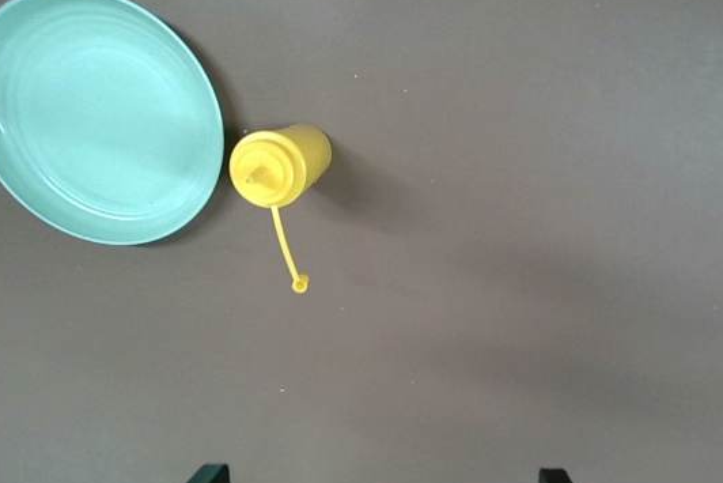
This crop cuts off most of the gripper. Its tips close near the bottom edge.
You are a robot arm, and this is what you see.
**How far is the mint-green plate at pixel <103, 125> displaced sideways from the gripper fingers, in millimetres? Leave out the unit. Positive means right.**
-256

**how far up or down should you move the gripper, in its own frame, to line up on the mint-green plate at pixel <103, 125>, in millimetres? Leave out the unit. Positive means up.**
163

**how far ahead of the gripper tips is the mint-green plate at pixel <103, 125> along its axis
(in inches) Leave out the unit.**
11.8

